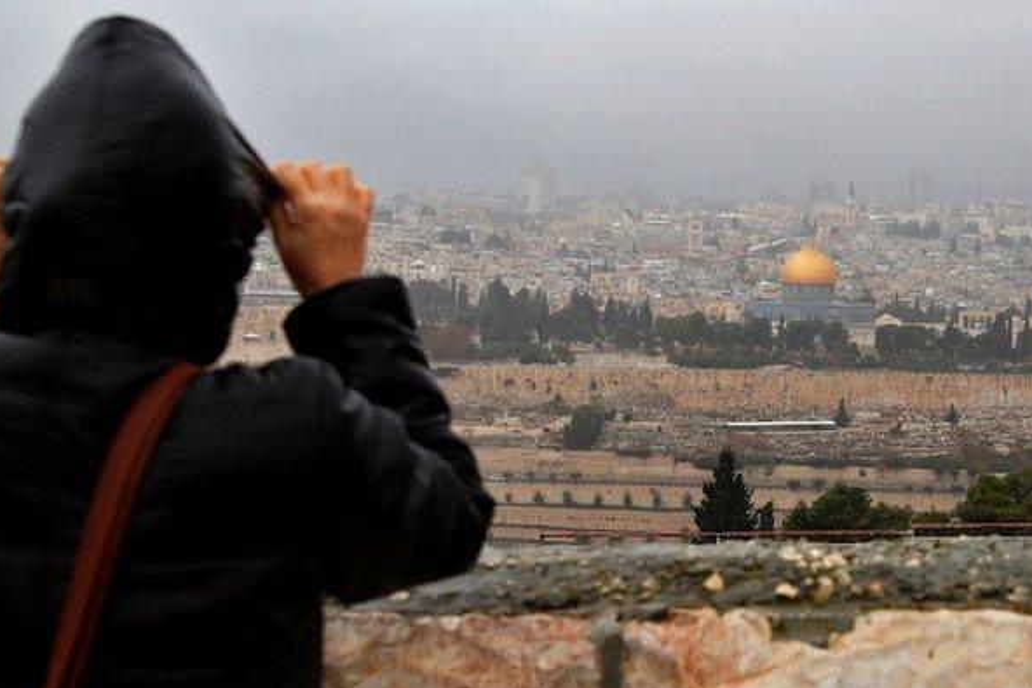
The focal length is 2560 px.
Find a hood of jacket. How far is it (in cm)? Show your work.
Location: (129, 199)
Endpoints: (126, 18), (133, 342)
Span in pixels = √((133 - 126)² + (342 - 18)²) = 324 px
Real span ≈ 33.4 cm
Depth = focal length × real span / span in pixels = 2560 × 33.4 / 324 = 263.9 cm
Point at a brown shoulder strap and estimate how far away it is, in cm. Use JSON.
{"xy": [86, 608], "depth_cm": 256.2}
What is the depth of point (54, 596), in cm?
258.1
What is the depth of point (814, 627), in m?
3.23
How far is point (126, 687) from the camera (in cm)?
259.7
